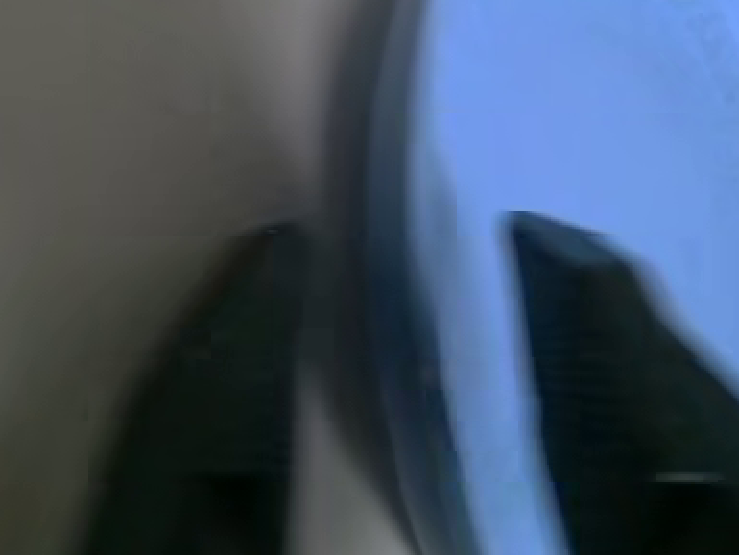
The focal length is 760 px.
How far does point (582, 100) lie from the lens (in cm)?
15.9

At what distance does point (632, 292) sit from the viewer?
0.08 meters

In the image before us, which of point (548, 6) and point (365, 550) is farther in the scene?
point (548, 6)

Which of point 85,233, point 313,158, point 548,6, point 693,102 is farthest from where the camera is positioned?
point 693,102

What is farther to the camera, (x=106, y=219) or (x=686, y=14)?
(x=686, y=14)

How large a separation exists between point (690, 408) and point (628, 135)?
11.5cm

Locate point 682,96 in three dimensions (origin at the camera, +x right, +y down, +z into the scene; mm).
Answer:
(78, -45, 190)

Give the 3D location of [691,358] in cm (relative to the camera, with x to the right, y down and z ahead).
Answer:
(3.2, 0.8, 7.7)

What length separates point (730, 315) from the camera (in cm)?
19.7

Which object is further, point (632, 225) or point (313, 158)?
point (632, 225)

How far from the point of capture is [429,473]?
0.298 ft

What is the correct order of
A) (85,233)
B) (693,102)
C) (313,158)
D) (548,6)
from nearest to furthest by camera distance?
(85,233) → (313,158) → (548,6) → (693,102)

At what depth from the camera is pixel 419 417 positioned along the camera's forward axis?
91 millimetres

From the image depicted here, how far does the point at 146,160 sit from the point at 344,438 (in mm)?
43

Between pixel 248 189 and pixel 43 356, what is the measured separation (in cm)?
3.5

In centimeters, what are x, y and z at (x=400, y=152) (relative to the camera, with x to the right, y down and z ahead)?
(0.4, -1.7, 10.0)

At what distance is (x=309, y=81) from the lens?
0.11m

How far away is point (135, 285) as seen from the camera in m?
0.09

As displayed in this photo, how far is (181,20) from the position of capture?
9.8 cm

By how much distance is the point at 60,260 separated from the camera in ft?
0.27

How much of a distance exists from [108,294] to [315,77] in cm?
4.9

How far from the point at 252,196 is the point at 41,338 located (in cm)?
3.4

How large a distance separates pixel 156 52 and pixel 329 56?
1.27 inches
